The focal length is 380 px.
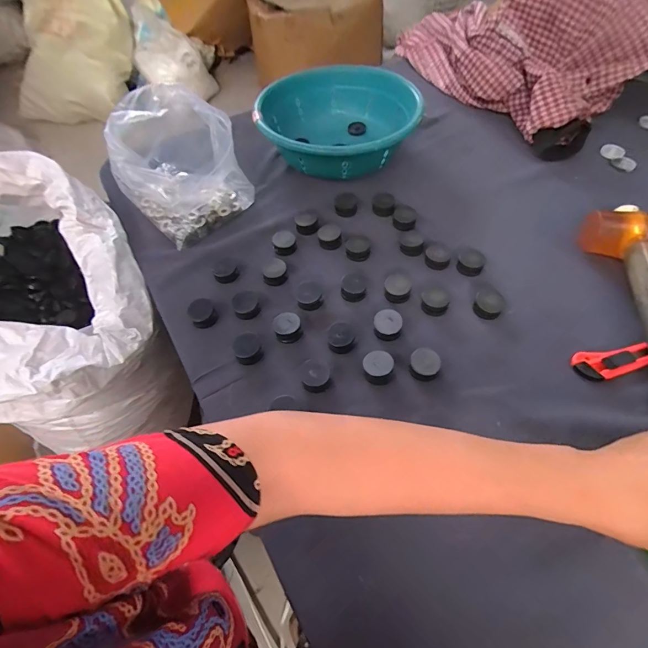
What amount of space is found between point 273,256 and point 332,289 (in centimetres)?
9.9

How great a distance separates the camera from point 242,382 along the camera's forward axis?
1.420ft

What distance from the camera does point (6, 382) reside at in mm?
446

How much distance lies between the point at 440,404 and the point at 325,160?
38.9 centimetres

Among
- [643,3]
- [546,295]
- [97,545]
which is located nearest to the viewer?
[97,545]

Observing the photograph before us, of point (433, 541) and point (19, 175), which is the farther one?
point (19, 175)

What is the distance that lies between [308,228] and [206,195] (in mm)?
154

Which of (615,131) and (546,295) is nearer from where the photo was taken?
(546,295)

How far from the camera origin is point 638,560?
0.321 m

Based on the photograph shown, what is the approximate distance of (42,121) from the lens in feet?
4.671

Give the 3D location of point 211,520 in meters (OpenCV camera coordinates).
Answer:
(-0.064, 0.111, 0.216)

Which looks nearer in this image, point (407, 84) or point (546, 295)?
point (546, 295)

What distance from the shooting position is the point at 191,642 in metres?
0.227

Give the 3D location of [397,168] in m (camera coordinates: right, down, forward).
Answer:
(0.122, -0.259, 0.634)

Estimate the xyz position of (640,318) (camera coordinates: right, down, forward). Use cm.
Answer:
(35.9, -0.6, 43.2)

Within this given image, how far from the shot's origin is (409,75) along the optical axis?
2.709 feet

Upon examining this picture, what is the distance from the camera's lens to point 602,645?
292 mm

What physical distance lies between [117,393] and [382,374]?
42.0 centimetres

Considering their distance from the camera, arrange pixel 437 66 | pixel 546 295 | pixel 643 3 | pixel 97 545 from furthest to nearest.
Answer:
pixel 437 66 → pixel 643 3 → pixel 546 295 → pixel 97 545

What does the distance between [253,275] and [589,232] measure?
0.435 m

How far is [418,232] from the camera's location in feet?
1.799

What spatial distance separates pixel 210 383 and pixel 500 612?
0.340 metres

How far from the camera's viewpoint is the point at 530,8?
2.173 ft
